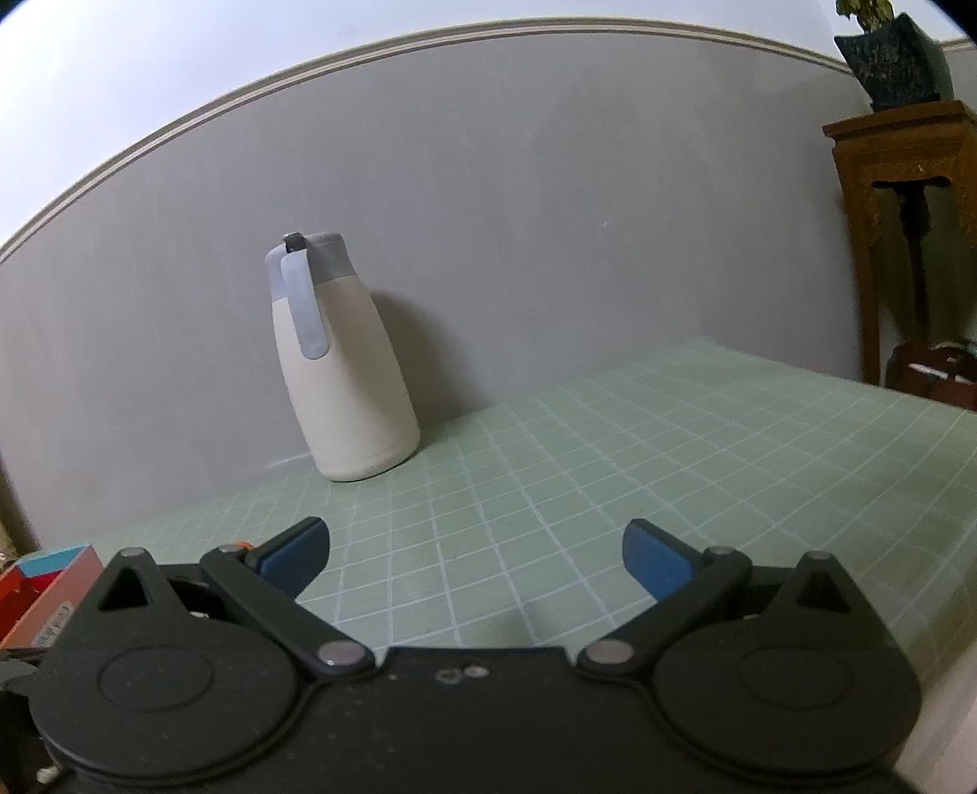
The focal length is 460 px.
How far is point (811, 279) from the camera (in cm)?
64.3
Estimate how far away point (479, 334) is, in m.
0.593
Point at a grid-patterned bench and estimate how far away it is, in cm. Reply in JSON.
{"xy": [610, 440], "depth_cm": 39.8}
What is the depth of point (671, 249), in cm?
60.0
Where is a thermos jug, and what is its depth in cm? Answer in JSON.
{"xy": [342, 366], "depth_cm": 44.5}
